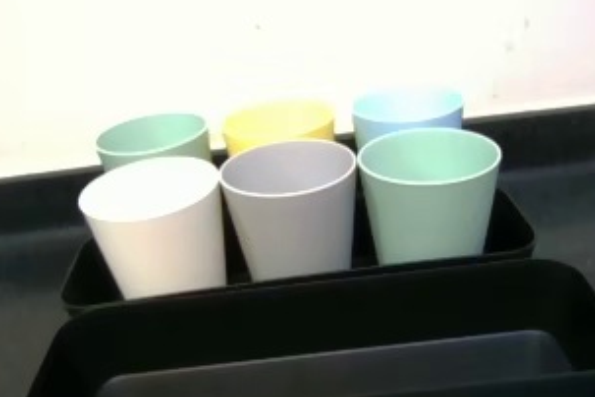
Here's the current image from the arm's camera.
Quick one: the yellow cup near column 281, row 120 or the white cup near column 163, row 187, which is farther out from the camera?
The yellow cup
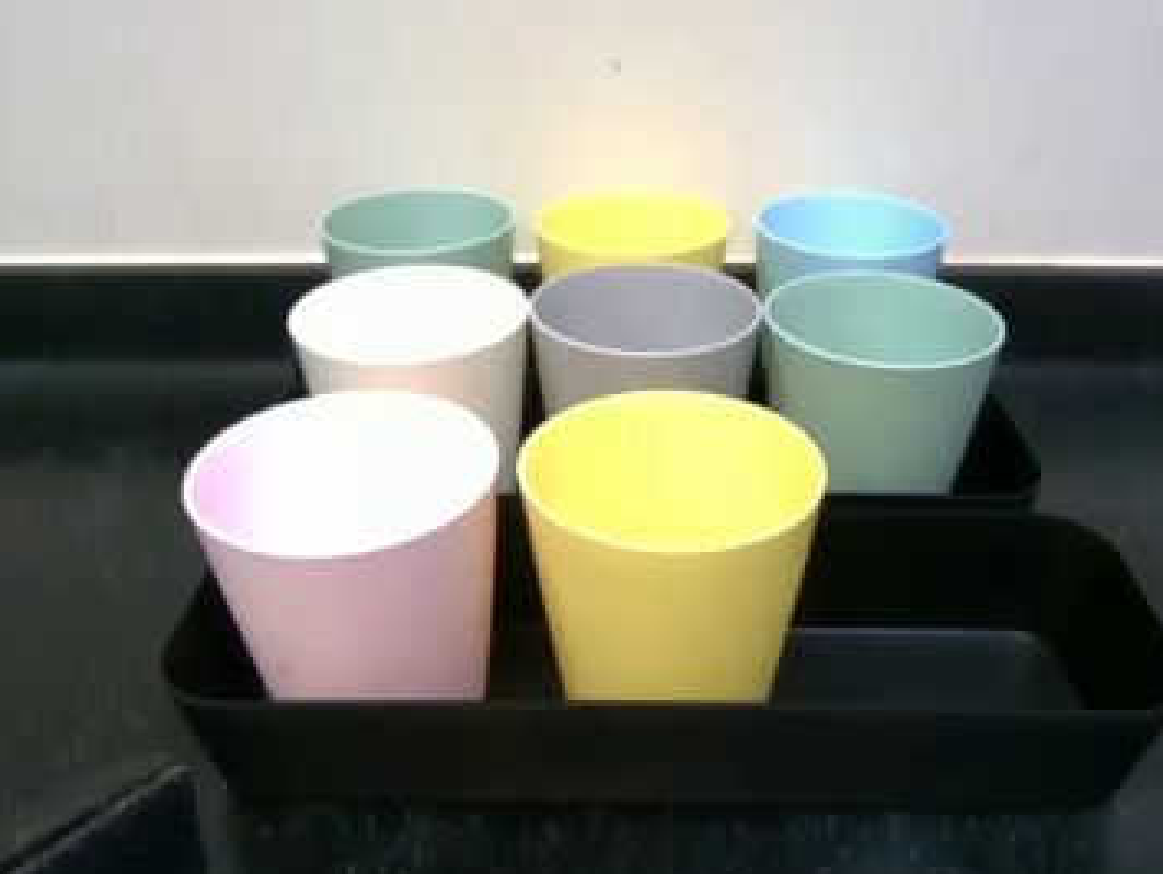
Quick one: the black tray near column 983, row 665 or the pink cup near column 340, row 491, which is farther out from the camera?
The black tray
